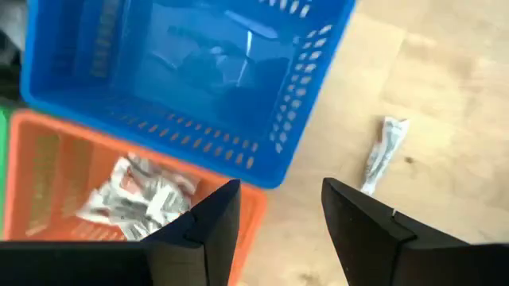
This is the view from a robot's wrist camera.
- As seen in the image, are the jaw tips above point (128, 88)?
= No
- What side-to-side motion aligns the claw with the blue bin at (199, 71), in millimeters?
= left: 50
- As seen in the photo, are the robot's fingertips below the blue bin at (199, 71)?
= Yes
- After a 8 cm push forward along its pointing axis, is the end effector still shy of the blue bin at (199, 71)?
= Yes
